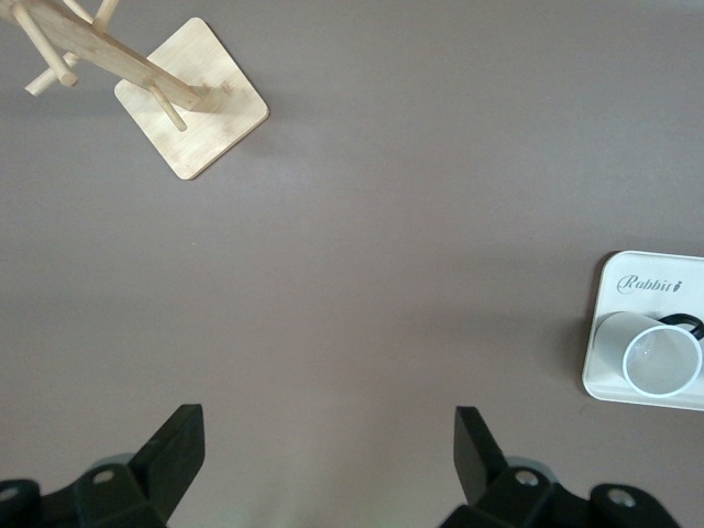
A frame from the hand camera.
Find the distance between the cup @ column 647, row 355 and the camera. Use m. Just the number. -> 0.611
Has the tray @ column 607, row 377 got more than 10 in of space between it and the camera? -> yes
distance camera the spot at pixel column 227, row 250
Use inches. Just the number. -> 24.5
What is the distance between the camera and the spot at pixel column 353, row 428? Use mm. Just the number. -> 653
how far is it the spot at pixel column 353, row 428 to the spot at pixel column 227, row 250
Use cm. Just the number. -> 33.0
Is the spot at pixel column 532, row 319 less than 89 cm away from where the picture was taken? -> yes
